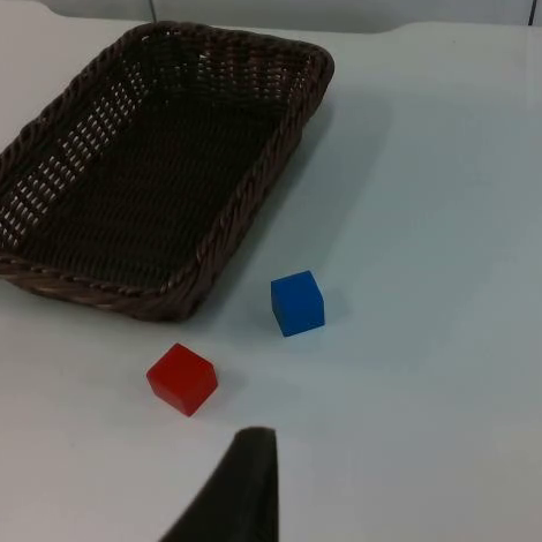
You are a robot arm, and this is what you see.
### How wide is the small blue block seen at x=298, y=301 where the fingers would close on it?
1.5 inches

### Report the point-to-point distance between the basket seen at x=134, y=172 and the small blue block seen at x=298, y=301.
8.2 inches

